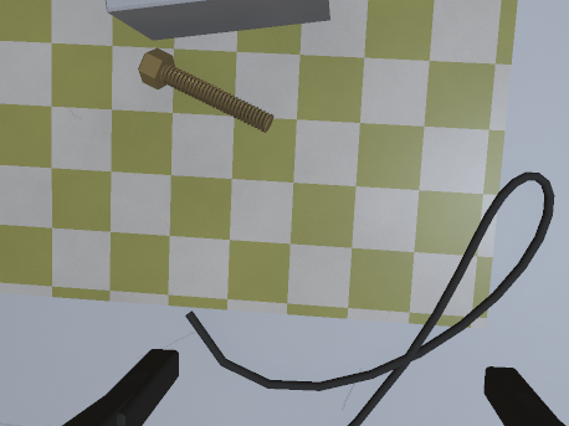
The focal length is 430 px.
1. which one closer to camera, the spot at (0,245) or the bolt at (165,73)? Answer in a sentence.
Between the spot at (0,245) and the bolt at (165,73), the one closer to the camera is the bolt at (165,73).
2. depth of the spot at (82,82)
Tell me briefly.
The scene depth at the spot at (82,82) is 179 mm.
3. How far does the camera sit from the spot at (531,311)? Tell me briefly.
The spot at (531,311) sits 167 mm from the camera.
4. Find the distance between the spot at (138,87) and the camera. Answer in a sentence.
Seen from the camera, the spot at (138,87) lies at a depth of 176 mm.
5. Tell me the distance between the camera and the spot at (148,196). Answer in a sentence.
The image puts the spot at (148,196) at a depth of 182 mm.
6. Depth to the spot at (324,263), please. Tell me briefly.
The spot at (324,263) is at a depth of 175 mm.
